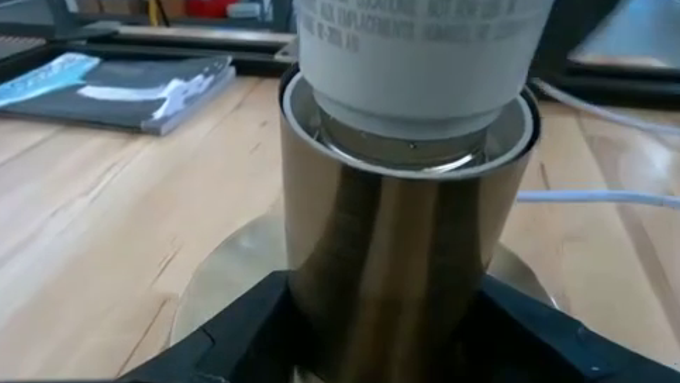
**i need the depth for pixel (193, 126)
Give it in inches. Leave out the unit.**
15.7

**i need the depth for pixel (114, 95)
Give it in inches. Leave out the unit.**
17.2

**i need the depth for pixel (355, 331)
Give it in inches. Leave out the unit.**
3.2

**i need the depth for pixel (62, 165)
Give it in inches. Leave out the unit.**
13.4

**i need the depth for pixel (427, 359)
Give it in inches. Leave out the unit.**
3.5

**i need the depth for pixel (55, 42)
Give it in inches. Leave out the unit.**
21.7

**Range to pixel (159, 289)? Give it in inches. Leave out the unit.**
9.1

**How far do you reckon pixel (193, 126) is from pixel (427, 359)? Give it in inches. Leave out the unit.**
13.9

